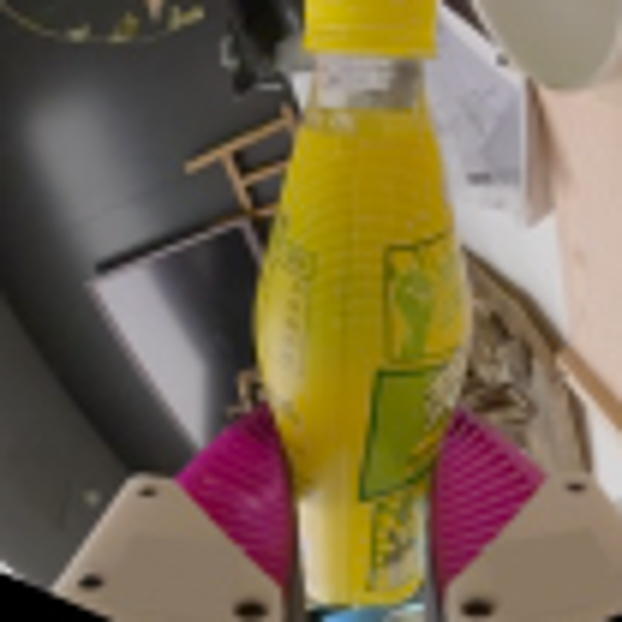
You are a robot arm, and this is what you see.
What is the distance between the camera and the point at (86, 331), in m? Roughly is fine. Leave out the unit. 2.7
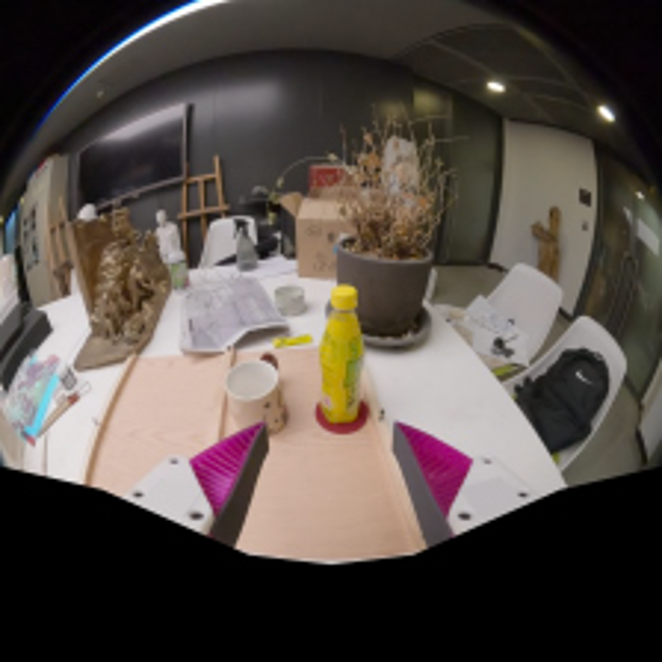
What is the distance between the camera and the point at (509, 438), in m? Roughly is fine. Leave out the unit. 0.4
